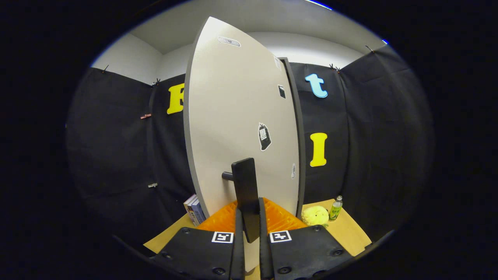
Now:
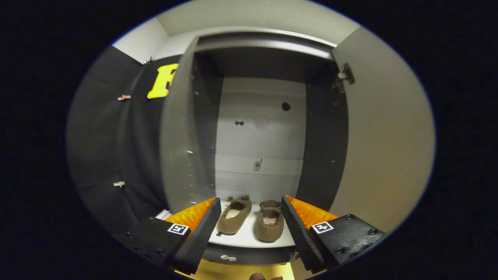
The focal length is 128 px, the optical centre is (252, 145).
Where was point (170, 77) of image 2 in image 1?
[181, 95]
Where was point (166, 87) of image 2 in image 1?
[180, 103]
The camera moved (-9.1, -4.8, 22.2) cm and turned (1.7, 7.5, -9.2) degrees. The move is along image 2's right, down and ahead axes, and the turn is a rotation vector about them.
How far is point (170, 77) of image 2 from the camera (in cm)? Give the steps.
Same point in image 1: (181, 95)
Lens distortion: too large to triangulate
Depth by eye ≈ 53.2 cm
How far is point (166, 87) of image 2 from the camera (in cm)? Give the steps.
Same point in image 1: (180, 103)
Lens distortion: too large to triangulate
Depth by eye ≈ 53.8 cm
